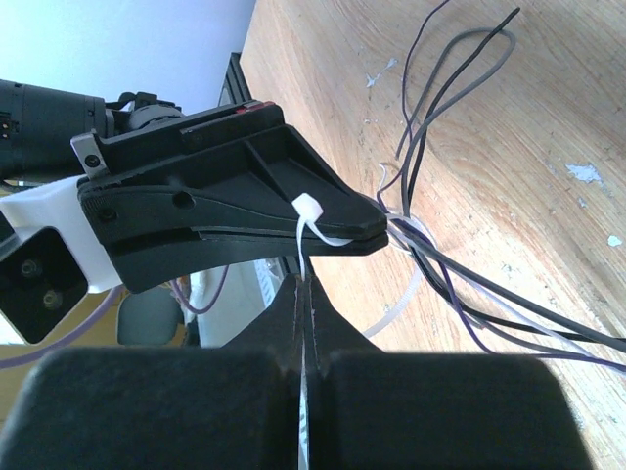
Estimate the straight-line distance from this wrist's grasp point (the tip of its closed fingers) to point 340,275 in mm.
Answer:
225

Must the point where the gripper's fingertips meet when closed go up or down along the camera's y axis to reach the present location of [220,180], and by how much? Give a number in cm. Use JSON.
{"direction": "up", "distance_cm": 4.5}

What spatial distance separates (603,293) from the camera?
6.89 inches

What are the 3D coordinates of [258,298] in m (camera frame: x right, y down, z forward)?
(-0.080, 0.085, 0.541)

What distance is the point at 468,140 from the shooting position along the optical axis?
0.245 meters

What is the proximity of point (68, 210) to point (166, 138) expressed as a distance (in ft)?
0.180

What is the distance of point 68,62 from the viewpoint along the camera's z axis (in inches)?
25.71

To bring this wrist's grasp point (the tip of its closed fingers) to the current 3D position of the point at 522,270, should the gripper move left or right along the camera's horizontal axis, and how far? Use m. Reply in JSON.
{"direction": "right", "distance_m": 0.120}

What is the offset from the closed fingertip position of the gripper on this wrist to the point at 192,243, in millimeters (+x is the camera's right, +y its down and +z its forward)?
(-49, -15, 20)

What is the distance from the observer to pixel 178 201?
0.524 feet

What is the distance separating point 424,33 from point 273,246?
219mm

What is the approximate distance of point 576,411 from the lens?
18.4cm

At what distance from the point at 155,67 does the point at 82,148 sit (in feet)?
2.103

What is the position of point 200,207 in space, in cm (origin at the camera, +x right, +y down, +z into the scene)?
(-4.8, -1.3, 15.9)

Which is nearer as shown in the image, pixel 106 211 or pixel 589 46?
pixel 106 211

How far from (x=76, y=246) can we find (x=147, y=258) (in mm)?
40

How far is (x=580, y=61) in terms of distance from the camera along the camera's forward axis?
7.36 inches

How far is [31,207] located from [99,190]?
1.68 inches

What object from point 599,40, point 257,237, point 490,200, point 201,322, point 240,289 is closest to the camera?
point 257,237

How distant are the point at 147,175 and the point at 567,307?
0.209 metres

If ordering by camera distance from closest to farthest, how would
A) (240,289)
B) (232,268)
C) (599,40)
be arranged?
(599,40) → (240,289) → (232,268)

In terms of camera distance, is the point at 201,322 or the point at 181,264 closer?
the point at 181,264

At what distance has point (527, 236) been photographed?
20.8cm

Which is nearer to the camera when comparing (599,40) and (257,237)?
(257,237)

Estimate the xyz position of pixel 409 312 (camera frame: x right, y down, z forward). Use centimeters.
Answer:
(7.0, 5.6, 28.7)

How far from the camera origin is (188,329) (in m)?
0.869

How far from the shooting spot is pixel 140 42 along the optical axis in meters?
0.666
